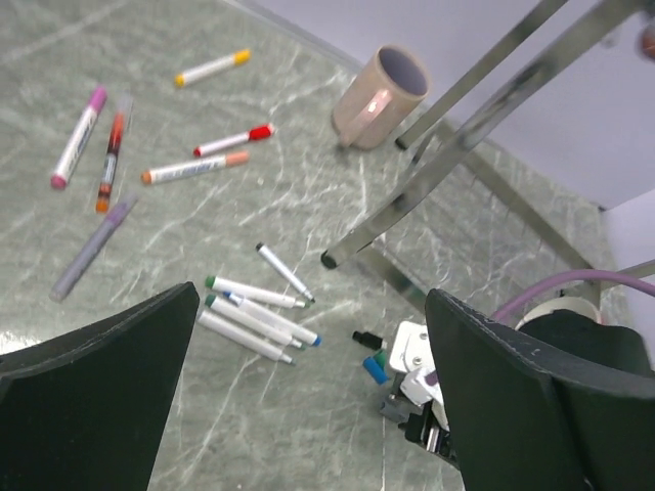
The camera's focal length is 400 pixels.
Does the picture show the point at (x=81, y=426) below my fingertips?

Yep.

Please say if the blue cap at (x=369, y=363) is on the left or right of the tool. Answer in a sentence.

The side of the gripper that the blue cap at (x=369, y=363) is on is the right.

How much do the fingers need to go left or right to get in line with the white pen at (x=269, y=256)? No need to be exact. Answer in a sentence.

Relative to the jaws, the side-to-side position of the white pen at (x=269, y=256) is 2 inches left.

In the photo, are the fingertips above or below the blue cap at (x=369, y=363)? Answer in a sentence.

In the photo, the fingertips are above the blue cap at (x=369, y=363).

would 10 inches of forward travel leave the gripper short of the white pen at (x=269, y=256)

nope

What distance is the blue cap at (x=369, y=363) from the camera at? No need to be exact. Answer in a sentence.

The distance from the camera to the blue cap at (x=369, y=363) is 17 inches.

